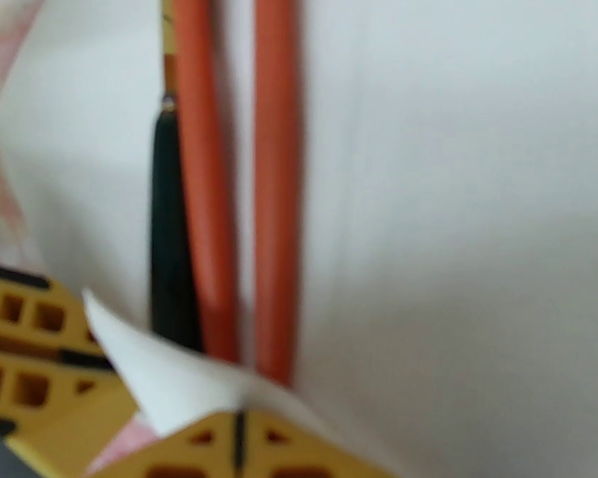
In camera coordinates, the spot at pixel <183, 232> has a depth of 10.0 centimetres.
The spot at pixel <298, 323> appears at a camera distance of 9.3 centimetres.
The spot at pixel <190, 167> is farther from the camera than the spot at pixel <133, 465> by 2.6 centimetres.
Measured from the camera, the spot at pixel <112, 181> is 12.4 centimetres away.
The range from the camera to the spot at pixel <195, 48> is 8.9 centimetres.
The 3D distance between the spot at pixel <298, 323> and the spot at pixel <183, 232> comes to 3.1 centimetres.
